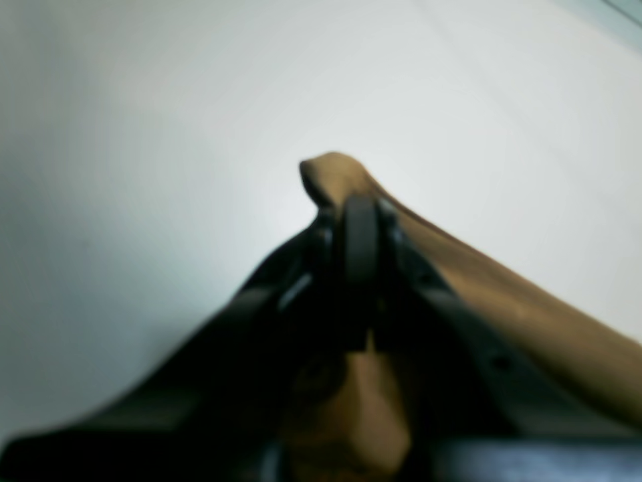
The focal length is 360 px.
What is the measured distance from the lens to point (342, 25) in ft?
0.97

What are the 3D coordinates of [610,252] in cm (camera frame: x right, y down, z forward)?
(23.0, 0.9, 27.1)

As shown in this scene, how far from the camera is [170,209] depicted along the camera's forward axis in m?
0.20

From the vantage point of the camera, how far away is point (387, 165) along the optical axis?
253 mm

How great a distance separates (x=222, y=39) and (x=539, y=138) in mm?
266

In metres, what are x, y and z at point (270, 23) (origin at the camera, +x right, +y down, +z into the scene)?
(-0.037, -0.164, 0.278)

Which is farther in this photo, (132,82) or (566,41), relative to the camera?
(566,41)

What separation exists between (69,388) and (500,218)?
269 millimetres

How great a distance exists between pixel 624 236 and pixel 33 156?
41.3cm

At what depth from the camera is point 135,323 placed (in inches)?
6.97

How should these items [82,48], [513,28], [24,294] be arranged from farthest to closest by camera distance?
[513,28]
[82,48]
[24,294]

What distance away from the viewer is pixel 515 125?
300 mm

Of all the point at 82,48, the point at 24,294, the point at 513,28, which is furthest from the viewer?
the point at 513,28

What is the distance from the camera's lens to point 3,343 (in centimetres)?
16.4

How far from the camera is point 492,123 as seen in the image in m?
0.29

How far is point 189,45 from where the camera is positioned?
0.26 m

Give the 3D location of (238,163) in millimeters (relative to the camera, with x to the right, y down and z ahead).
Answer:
(-50, -47, 227)

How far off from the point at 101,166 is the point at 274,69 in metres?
0.13

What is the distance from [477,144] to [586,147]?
0.395ft

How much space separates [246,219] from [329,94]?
11.9 cm

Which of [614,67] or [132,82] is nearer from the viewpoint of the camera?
[132,82]

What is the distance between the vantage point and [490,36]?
334mm
